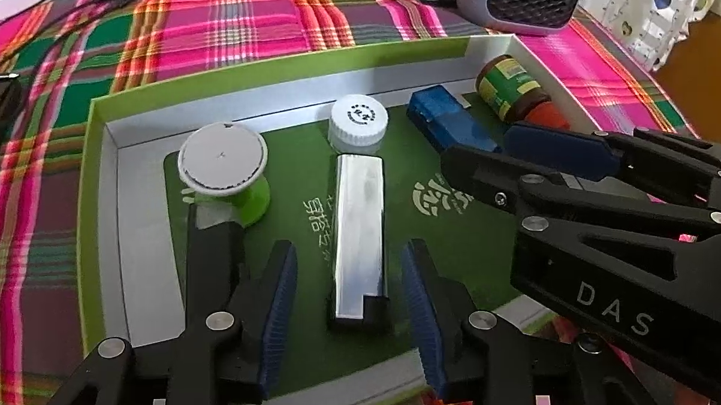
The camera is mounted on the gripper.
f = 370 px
open gripper how much for the small white round-capped jar at (358, 122)? I need it in centimeters. Digits only.
=> 2.7
Please report the distance between the lens and the shiny silver rectangular lighter at (361, 227). I need it in centimeters. Digits only.
=> 14.4
How far off is the shallow green-lined cardboard tray at (99, 167) from whoever took this picture? I need it in centimeters. Digits only.
=> 13.2
Q: distance between the small white round-capped jar at (358, 122) and the shallow green-lined cardboard tray at (99, 167)? I need it in centimeters. Digits only.
=> 11.8
